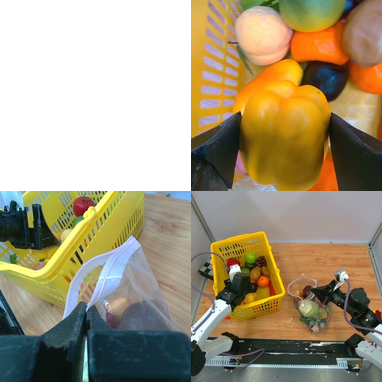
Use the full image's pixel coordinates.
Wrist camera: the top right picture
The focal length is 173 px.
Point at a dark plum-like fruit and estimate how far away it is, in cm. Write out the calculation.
Location: (326, 77)
Edges: (305, 68), (344, 88)
Size in pixels = √((344 - 305)² + (88 - 68)²) = 44 px
Physical size ≈ 5.8 cm
Distance from the camera = focal length · physical size / size in pixels = 173 · 5.8 / 44 = 22.8 cm
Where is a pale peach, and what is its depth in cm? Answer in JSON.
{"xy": [263, 33], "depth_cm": 20.4}
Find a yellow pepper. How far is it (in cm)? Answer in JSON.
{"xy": [285, 131], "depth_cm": 11.2}
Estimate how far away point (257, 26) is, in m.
0.203
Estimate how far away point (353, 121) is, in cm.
27.2
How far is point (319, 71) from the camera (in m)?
0.221
